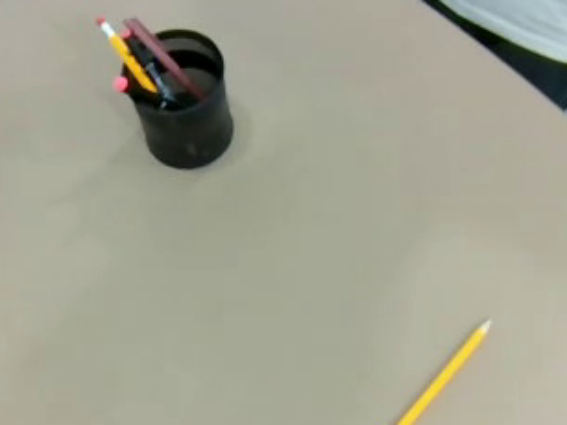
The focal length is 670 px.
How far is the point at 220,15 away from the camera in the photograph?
66.4cm

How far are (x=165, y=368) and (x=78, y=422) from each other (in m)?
0.085

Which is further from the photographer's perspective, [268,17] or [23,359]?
[268,17]

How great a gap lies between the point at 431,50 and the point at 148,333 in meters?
0.384

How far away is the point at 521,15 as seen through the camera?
741 mm

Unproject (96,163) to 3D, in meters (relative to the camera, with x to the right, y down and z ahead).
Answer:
(-0.170, -0.047, 0.599)

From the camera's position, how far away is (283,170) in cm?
59.6

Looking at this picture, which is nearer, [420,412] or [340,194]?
[420,412]

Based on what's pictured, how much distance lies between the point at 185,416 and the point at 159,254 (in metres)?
0.141

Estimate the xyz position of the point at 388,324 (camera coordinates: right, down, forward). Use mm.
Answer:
(88, 90, 543)

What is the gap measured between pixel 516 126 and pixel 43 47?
0.479m

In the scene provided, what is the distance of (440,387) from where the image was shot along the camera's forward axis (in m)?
0.518

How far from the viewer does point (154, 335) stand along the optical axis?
53.8 centimetres

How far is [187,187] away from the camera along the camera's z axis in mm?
589

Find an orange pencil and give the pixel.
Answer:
(122, 54)

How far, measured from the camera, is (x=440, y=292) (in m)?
0.553

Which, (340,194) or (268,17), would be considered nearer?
(340,194)

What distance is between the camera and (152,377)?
0.524 metres
